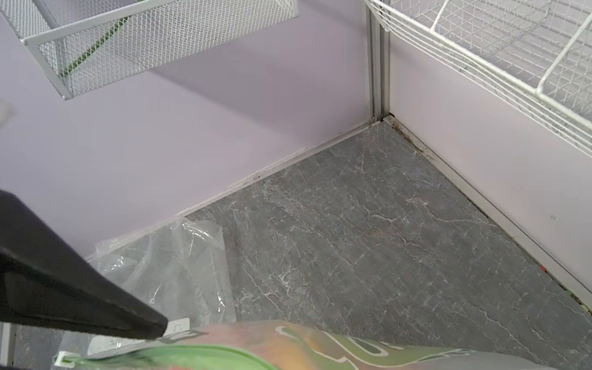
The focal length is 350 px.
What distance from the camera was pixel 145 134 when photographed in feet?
1.990

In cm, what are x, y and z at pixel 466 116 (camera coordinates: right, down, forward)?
(26.6, -9.8, 53.0)

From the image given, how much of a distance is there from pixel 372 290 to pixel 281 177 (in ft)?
0.901

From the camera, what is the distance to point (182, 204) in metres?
0.700

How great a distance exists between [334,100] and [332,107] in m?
0.014

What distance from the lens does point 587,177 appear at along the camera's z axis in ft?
1.231

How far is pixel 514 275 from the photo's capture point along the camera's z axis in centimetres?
44.7

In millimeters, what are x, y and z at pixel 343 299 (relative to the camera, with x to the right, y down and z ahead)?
(70, 150, 476)

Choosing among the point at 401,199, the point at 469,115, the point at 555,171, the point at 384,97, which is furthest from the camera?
the point at 384,97

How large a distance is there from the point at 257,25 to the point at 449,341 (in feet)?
1.383

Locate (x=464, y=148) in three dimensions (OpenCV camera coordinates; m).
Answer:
(0.278, -0.054, 0.556)

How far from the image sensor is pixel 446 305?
0.438m

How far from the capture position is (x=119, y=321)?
14.1cm

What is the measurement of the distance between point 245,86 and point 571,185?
50.1 centimetres

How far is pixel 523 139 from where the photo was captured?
44.3 cm

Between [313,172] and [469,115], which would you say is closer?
[469,115]

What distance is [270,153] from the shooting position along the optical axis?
718mm

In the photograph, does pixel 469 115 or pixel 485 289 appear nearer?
pixel 485 289

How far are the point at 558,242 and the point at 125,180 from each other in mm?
676

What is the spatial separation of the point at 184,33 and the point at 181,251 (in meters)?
0.313

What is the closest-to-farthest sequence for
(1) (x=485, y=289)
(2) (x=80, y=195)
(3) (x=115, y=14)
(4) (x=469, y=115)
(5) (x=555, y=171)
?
(3) (x=115, y=14), (5) (x=555, y=171), (1) (x=485, y=289), (4) (x=469, y=115), (2) (x=80, y=195)

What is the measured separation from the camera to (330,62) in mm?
663

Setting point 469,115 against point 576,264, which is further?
point 469,115
